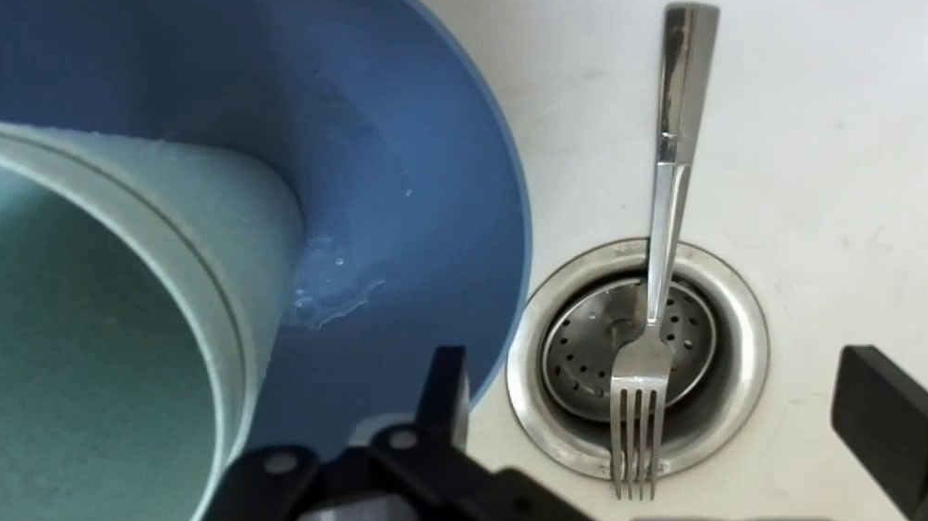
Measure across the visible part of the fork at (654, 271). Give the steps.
Actual span ≈ 21.3 cm
Opposite edges: (626, 487), (690, 2)
Apparent span = sqrt((690 - 626)^2 + (487 - 2)^2) = 489 px
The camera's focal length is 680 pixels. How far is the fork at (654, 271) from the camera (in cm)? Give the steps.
Distance = focal length * actual span / apparent span = 680 * 21.3 / 489 = 29.6 cm
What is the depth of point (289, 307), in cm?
28.0
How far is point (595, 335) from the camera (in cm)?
30.5
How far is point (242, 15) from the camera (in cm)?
23.6
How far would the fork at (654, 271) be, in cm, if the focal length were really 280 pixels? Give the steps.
Distance = focal length * actual span / apparent span = 280 * 21.3 / 489 = 12.2 cm
